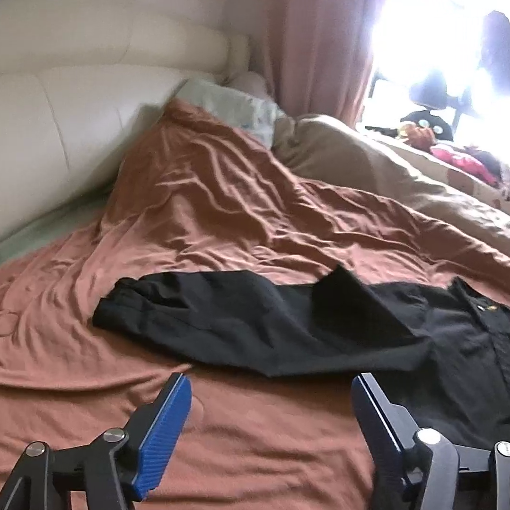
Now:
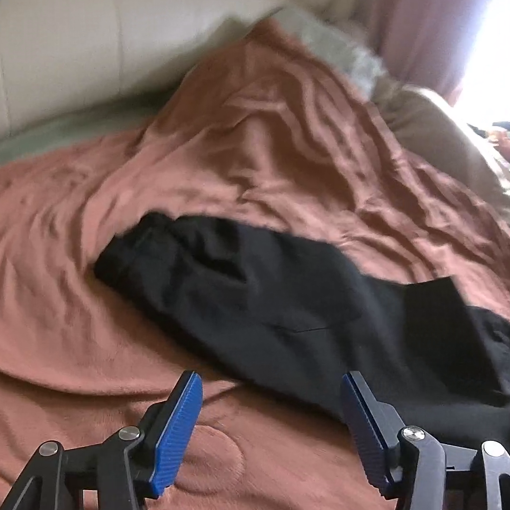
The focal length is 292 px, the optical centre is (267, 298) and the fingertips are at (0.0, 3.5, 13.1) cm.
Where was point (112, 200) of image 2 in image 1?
[92, 277]
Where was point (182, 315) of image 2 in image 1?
[152, 334]
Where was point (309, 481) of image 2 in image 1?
[250, 415]
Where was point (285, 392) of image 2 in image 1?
[225, 364]
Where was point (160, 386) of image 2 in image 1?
[148, 374]
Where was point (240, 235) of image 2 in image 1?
[179, 281]
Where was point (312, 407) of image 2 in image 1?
[245, 369]
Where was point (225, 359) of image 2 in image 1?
[184, 353]
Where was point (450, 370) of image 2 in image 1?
[359, 331]
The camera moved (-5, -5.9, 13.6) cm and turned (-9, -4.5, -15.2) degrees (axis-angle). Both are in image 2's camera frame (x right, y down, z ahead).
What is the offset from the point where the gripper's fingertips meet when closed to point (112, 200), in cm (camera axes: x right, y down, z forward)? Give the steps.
Same point in image 1: (92, 277)
Lens distortion: too large to triangulate
Depth: about 27.2 cm
Right of the camera: about -16.8 cm
Down from the camera: about -10.7 cm
Offset = (right, down, depth) - fingertips = (-16.8, -10.7, 27.2) - (0.0, 3.5, 13.1) = (-16.8, -14.2, 14.1) cm
Would closing now pinch that exact spot? no
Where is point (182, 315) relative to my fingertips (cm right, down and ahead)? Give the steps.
Same point in image 1: (152, 334)
Lens distortion: small
Without the rotation = (152, 334) rotated by (9, 4.5, 15.2) degrees = (178, 261)
Disparity in y = 261 - 315 = -54 px
Pixels from centre = 261 - 298 = -37 px
Depth = (focal length * move down - pixels from centre * move ahead) / disparity = (292 * (-5.9) - (-37) * 13.6) / (-54) = (-1722.8 - (-503.2)) / (-54) = -1219.6 / (-54) = 22.6 cm
Right of the camera = (x - centre x) * depth / focal length = (182 - 267) * 22.6 / 292 = -6.6 cm
Down from the camera = (y - centre y) * depth / focal length = (315 - 298) * 22.6 / 292 = 1.3 cm
Offset = (right, down, depth) - fingertips = (-6.6, 1.3, 22.6) - (0.0, 3.5, 13.1) = (-6.6, -2.2, 9.5) cm
Would closing now pinch that exact spot? no
